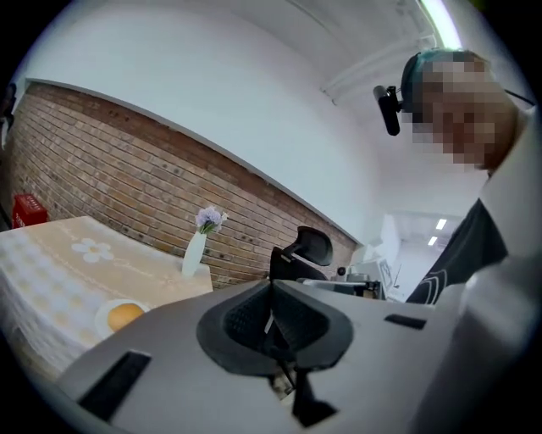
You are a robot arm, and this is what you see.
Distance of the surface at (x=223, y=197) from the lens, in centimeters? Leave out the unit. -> 84.9
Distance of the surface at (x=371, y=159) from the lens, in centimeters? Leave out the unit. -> 176.3
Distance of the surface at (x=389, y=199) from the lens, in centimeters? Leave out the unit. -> 194.5
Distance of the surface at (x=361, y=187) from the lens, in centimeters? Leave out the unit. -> 157.6
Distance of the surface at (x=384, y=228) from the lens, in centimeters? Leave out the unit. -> 183.1
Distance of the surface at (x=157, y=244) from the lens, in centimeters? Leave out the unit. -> 65.5
